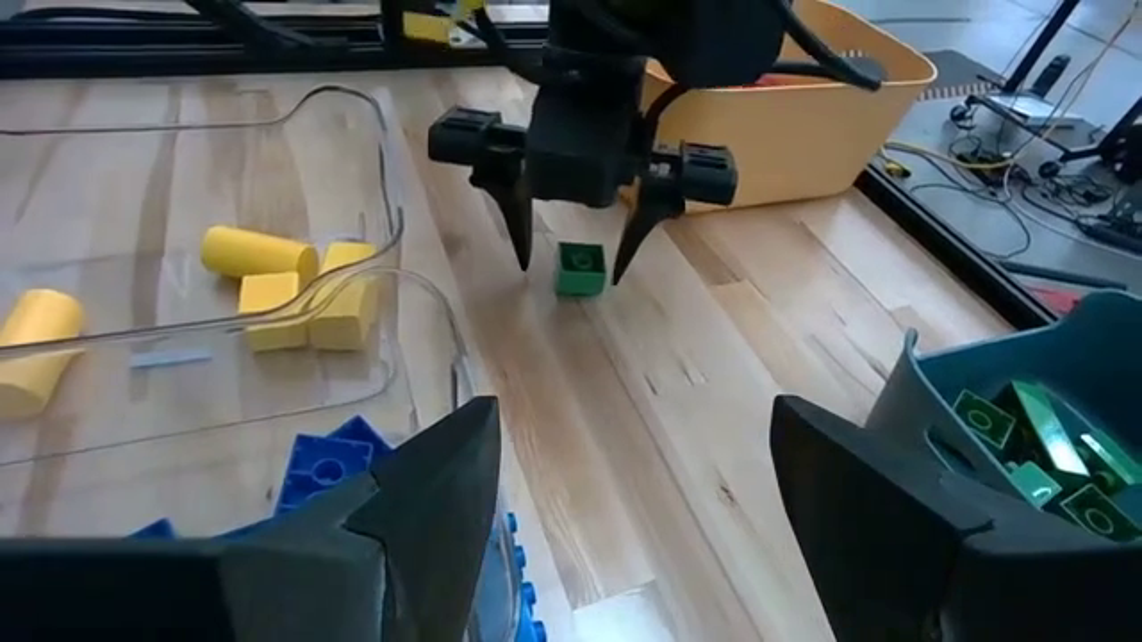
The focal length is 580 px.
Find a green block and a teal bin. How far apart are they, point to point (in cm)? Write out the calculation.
Green block: at (580, 266), depth ~ 38.6 cm
Teal bin: at (1076, 355), depth ~ 37.1 cm
Gap in the image plane ~ 32.7 cm
Depth gap = 38.6 - 37.1 = 1.5 cm
Straight-line distance = sqrt(gap in the image plane**2 + depth gap**2) = sqrt(32.7**2 + 1.5**2) = 32.7 cm
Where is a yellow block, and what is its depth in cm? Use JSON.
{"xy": [45, 320], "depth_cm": 29.5}
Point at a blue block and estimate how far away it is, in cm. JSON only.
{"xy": [327, 460], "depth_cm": 23.9}
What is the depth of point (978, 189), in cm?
238.7
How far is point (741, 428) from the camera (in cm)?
33.7
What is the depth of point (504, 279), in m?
0.399
